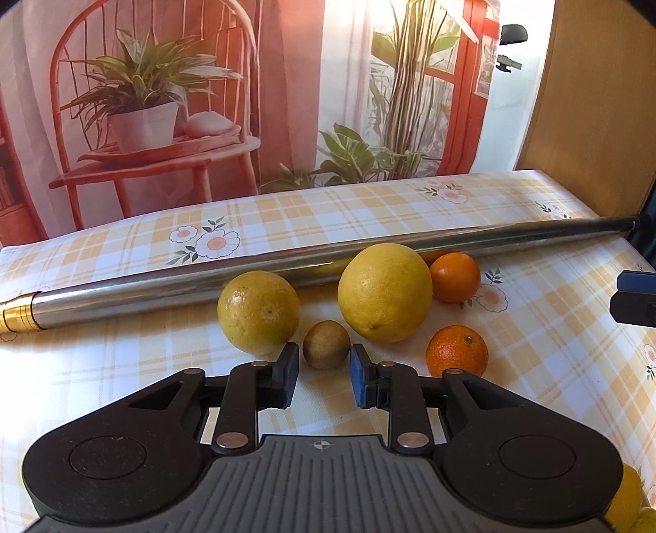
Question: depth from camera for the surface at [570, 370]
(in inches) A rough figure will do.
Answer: 7 inches, roughly.

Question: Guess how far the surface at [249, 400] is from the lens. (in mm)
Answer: 78 millimeters from the camera.

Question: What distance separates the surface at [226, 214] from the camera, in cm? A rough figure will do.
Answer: Around 28 centimeters.

